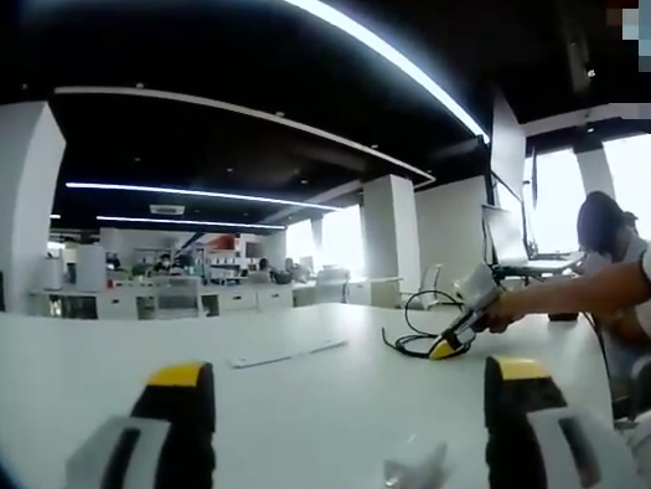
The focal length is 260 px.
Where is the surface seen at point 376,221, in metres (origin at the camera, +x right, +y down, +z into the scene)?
(0.958, -0.434, 4.867)

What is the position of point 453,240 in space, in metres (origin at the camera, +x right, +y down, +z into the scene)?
(2.618, -0.086, 4.922)

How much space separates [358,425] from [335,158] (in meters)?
4.38

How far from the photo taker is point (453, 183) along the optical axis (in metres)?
4.94

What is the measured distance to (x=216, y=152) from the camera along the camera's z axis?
11.911 ft

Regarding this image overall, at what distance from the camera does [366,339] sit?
24.92 inches

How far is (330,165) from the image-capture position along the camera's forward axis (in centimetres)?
456.6

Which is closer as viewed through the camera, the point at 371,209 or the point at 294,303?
the point at 294,303

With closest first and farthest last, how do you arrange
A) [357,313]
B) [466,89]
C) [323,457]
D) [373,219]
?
[323,457] → [357,313] → [466,89] → [373,219]

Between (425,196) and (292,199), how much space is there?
123.77 inches

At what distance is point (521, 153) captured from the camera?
3.104 ft

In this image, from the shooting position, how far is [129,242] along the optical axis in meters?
5.62

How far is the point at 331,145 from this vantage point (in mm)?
3855

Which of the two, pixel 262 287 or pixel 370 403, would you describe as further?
pixel 262 287

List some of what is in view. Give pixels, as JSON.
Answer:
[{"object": "small white charger adapter", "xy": [417, 473]}]

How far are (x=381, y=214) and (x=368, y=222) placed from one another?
36.9cm

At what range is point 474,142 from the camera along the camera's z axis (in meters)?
3.64

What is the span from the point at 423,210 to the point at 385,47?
4425 mm
